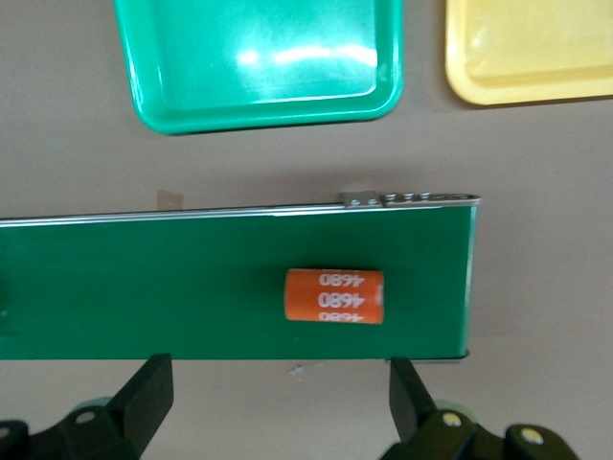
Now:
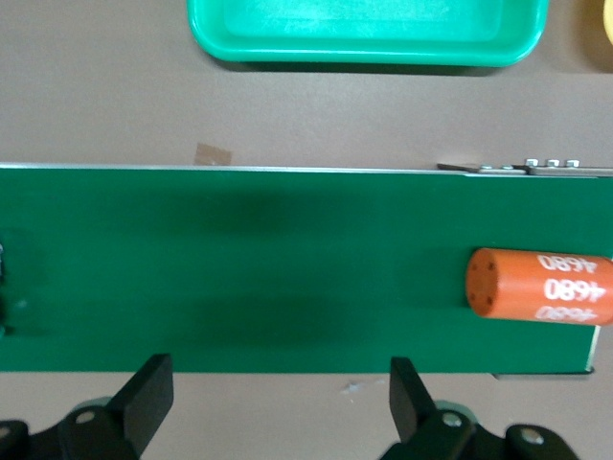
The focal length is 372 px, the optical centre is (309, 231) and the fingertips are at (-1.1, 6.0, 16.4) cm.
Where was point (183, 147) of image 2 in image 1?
[147, 193]
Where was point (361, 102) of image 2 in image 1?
[274, 150]
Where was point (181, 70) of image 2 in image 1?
[139, 139]
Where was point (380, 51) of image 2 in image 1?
[277, 115]
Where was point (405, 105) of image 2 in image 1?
[309, 149]
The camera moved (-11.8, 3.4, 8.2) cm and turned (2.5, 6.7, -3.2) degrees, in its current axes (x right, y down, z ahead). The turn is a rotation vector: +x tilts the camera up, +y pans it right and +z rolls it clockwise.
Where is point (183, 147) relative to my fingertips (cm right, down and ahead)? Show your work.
In image 1: (147, 193)
Lens distortion: small
With the camera's turn undone = (147, 193) rotated by (-2.5, -6.7, 3.2) degrees = (95, 197)
Shift in x = 95 - 183 = -88 px
Pixels from centre = 95 - 309 = -214 px
Depth = (focal length * move right - pixels from centre * move ahead) / shift = (372 * (-11.8) - (-214) * 8.2) / (-88) = (-4389.6 - (-1754.8)) / (-88) = -2634.8 / (-88) = 29.9 cm
Right of the camera = (x - centre x) * depth / focal length = (183 - 309) * 29.9 / 372 = -10.1 cm
Down from the camera = (y - centre y) * depth / focal length = (147 - 231) * 29.9 / 372 = -6.8 cm
Offset = (right, down, depth) - fingertips = (-10.1, -6.8, 29.9) - (-1.1, 6.0, 16.4) = (-9.0, -12.8, 13.5) cm
Between the fingers? no
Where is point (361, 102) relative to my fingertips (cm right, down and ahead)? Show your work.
In image 1: (274, 150)
Lens distortion: small
With the camera's turn undone = (274, 150) rotated by (-2.5, -6.7, 3.2) degrees = (234, 163)
Shift in x = 234 - 361 = -127 px
Pixels from centre = 234 - 309 = -75 px
Depth = (focal length * move right - pixels from centre * move ahead) / shift = (372 * (-11.8) - (-75) * 8.2) / (-127) = (-4389.6 - (-615)) / (-127) = -3774.6 / (-127) = 29.7 cm
Right of the camera: about 4.2 cm
Down from the camera: about -10.5 cm
Offset = (right, down, depth) - fingertips = (4.2, -10.5, 29.7) - (-1.1, 6.0, 16.4) = (5.3, -16.5, 13.3) cm
Between the fingers? no
